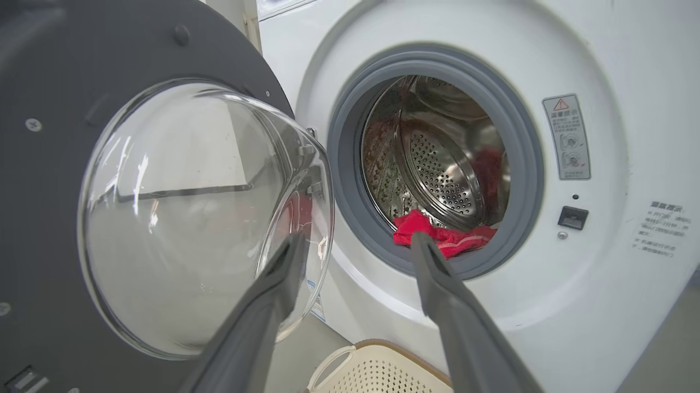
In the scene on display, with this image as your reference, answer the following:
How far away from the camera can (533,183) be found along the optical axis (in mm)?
286

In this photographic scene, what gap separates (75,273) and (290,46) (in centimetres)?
42.0

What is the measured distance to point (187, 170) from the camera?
9.07 inches

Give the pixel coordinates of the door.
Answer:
[44,191]

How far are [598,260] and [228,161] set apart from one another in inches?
15.12

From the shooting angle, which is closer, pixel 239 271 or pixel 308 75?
pixel 239 271

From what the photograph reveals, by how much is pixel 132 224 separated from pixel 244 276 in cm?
11.0

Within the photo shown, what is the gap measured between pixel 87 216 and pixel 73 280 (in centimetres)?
4.5

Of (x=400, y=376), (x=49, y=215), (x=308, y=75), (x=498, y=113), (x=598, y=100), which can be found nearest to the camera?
(x=49, y=215)

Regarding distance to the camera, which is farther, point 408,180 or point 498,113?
point 408,180

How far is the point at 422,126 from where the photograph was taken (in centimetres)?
74.2

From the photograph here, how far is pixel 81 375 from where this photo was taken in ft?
0.586

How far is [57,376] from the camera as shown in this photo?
6.45 inches

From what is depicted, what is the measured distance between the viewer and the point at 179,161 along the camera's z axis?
226mm

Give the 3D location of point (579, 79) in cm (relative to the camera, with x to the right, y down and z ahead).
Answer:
(20.6, -12.4, 22.9)

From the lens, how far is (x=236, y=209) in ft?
0.873

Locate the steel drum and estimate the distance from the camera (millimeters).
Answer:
(438,163), 752 millimeters

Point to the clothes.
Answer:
(438, 235)

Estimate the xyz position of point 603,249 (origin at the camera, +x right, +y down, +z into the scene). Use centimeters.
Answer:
(25.3, 3.1, 25.7)

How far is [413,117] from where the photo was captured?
744 mm
